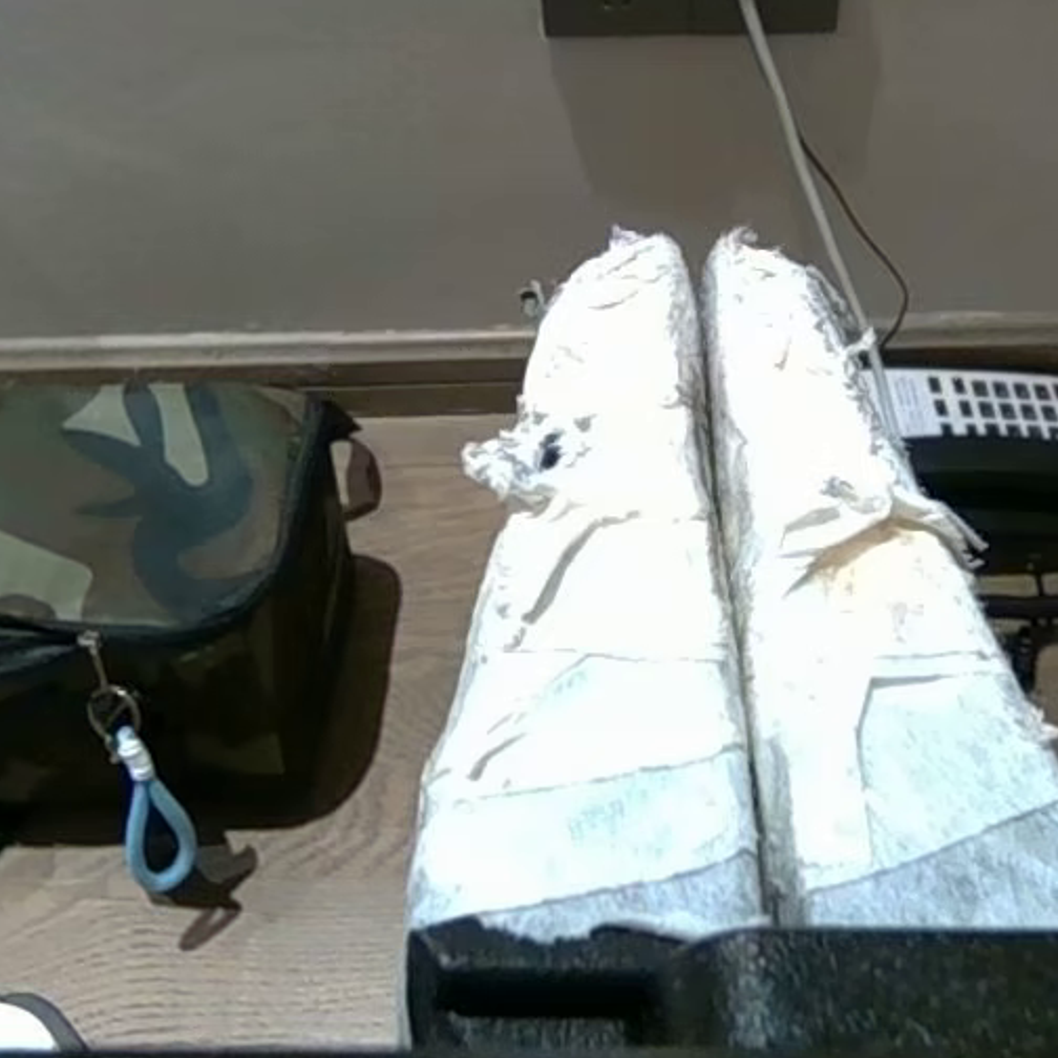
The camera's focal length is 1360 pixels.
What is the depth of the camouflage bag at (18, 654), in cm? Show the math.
Real span ≈ 25.4 cm
Endpoints: (16, 820), (22, 386)
Span in pixels = √((22 - 16)² + (820 - 386)²) = 434 px
Depth = focal length × real span / span in pixels = 1360 × 25.4 / 434 = 79.6 cm
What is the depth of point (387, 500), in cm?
97.9
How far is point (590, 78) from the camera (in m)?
0.839
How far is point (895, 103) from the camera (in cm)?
85.2
